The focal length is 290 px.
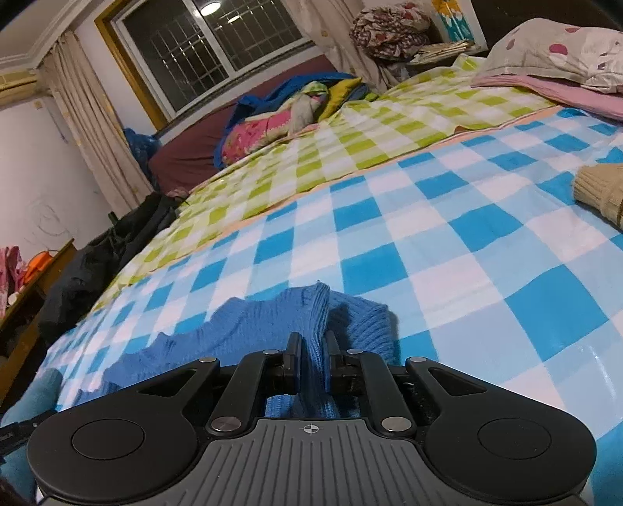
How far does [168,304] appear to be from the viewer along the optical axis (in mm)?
392

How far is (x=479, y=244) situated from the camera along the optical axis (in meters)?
0.21

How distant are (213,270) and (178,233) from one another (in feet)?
1.07

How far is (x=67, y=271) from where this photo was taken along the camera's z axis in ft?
2.19

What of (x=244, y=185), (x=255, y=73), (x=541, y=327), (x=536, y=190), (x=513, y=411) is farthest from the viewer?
(x=255, y=73)

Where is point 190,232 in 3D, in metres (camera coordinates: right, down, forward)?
(-0.277, -0.086, 0.620)

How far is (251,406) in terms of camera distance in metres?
0.06

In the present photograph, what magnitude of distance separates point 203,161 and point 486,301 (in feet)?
7.01

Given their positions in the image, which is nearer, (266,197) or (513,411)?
(513,411)

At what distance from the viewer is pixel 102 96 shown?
5.247 ft

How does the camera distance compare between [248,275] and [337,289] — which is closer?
[337,289]

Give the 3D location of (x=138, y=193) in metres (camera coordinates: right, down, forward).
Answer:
(-1.375, -0.607, 1.951)

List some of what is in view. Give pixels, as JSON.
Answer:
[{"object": "pillow", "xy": [553, 51]}]

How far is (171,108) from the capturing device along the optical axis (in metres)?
1.97

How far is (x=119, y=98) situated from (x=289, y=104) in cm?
155.8

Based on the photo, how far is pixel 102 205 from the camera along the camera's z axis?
1.97 m

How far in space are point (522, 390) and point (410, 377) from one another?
0.298 ft

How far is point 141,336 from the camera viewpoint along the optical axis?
355 mm
